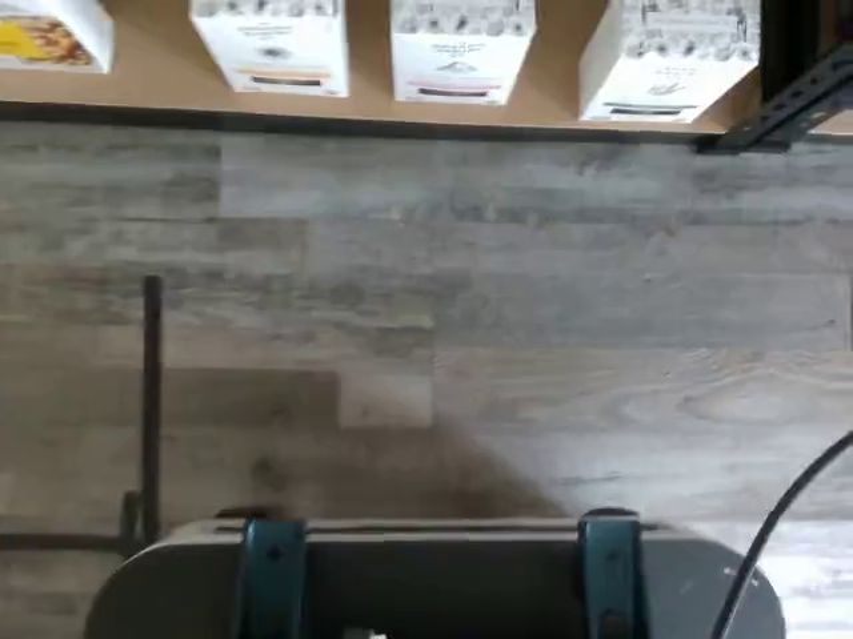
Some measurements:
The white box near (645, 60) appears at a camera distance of 0.689 meters.
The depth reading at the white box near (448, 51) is 0.714 meters.
